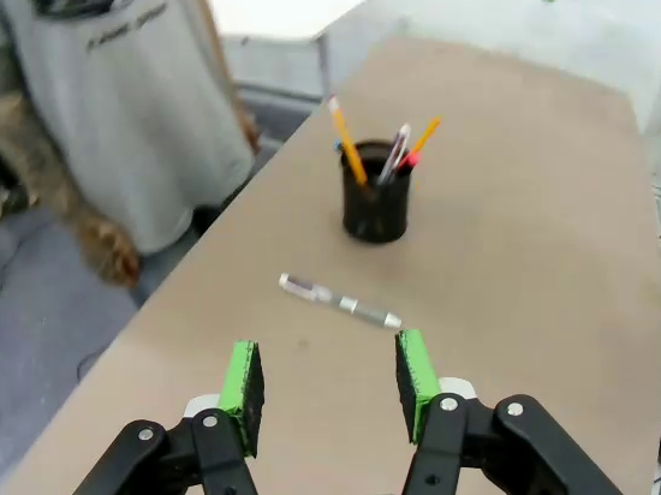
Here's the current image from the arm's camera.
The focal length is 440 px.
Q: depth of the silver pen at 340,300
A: Along the camera's viewing axis, the silver pen at 340,300 is 461 mm out.
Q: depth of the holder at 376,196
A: Along the camera's viewing axis, the holder at 376,196 is 476 mm out.
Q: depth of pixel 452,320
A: Along the camera's viewing axis, pixel 452,320 is 447 mm out.
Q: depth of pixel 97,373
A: Along the camera's viewing axis, pixel 97,373 is 411 mm out.
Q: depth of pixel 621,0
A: Along the camera's viewing axis, pixel 621,0 is 1243 mm out.
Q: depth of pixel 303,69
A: Along the camera's viewing axis, pixel 303,69 is 2296 mm out.
